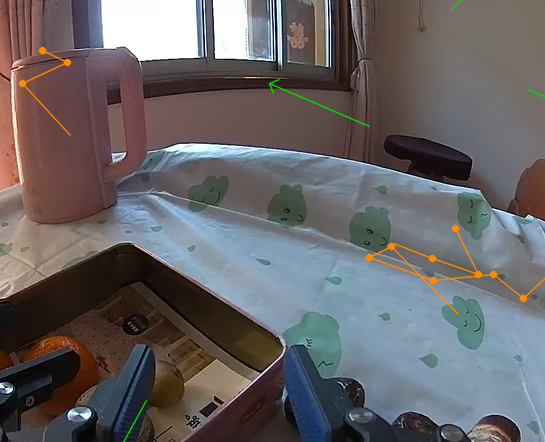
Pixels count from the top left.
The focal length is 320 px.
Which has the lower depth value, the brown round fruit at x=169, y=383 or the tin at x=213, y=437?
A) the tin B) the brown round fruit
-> A)
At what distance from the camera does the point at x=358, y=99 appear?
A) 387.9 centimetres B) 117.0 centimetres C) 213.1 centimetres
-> C)
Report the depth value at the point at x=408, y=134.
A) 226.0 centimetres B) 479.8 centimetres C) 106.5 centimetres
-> A)
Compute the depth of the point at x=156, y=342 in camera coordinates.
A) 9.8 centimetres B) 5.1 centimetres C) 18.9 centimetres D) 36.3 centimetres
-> C)
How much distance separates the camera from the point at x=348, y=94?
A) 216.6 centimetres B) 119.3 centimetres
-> A)
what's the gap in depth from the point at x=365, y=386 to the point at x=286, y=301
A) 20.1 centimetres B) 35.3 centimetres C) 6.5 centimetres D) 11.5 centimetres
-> C)
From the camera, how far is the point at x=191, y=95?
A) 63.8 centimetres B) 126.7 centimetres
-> B)
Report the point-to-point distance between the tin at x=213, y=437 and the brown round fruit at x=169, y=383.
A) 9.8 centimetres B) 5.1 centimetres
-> B)
